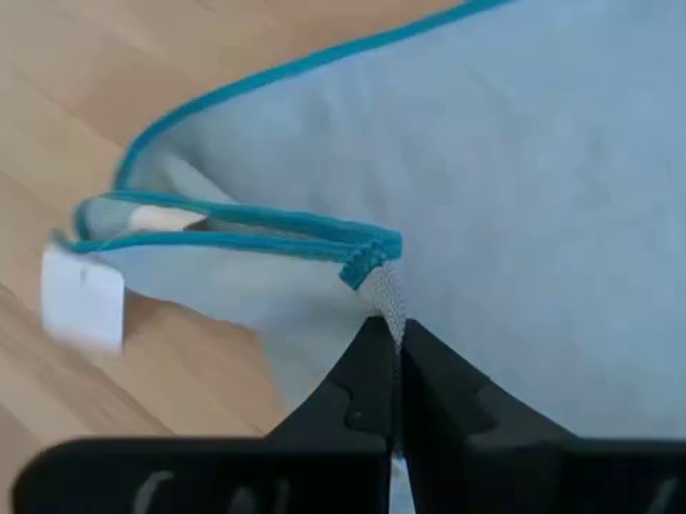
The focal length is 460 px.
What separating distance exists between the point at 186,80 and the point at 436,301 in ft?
0.540

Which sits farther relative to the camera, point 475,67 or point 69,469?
point 475,67

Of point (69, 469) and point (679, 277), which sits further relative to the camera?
point (679, 277)

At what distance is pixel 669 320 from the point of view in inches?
6.67

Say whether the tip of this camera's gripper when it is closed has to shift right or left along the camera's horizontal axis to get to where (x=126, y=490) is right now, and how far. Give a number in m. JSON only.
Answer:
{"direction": "left", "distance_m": 0.029}

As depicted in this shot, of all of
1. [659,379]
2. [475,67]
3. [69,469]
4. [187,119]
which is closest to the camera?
[69,469]

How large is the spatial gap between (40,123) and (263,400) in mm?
194

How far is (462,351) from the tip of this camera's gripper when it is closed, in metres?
0.087

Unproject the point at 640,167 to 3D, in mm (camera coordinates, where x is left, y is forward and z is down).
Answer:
(-117, 178, -35)

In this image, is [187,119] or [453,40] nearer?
[453,40]

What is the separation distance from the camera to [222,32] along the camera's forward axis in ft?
0.763

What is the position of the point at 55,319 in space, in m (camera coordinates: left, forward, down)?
(0.133, 0.215, 0.029)

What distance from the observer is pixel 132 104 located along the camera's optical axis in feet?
0.789

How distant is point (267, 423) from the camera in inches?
7.96

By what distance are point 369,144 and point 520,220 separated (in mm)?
73

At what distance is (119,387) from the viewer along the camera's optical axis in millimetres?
222

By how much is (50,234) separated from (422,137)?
0.641 feet

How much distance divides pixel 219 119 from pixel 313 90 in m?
0.048

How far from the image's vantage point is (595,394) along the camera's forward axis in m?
0.172

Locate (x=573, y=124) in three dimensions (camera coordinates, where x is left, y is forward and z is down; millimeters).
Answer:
(-94, 186, -54)

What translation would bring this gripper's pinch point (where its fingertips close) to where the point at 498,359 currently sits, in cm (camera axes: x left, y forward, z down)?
(-4.9, 7.4, 2.2)

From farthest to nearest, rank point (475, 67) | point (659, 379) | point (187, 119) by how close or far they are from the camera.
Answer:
point (187, 119) → point (475, 67) → point (659, 379)

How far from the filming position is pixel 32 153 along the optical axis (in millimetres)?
252

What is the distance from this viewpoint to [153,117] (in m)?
0.236

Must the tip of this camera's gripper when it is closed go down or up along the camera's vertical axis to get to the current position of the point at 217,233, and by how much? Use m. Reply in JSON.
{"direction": "up", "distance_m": 0.027}

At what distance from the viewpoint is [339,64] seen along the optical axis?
0.215 metres

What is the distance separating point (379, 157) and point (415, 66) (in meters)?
0.044
